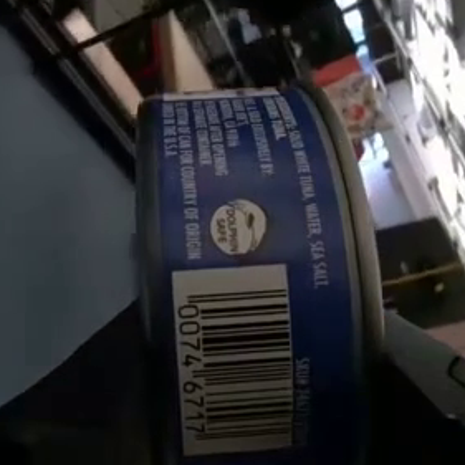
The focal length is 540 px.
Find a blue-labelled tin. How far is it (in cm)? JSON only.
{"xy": [258, 265], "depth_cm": 7.8}
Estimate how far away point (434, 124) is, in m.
4.345
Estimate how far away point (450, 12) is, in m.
4.168
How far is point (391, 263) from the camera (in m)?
3.048
